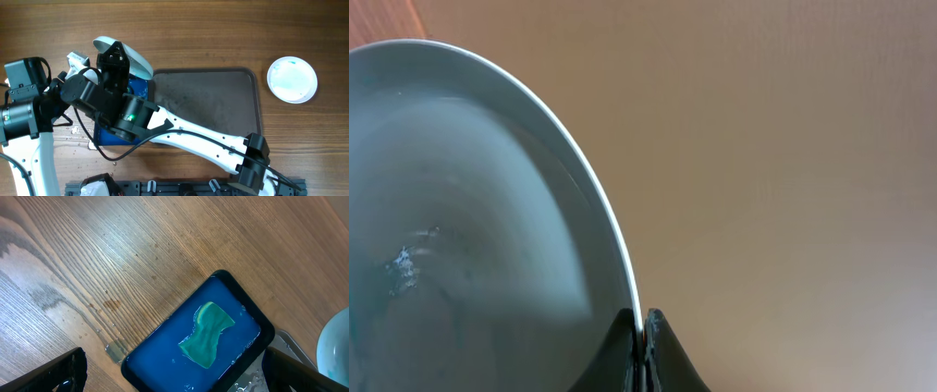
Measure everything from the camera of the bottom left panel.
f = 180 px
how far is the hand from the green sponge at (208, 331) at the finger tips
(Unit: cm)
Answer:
26 cm
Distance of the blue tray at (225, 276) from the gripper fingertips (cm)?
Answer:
29 cm
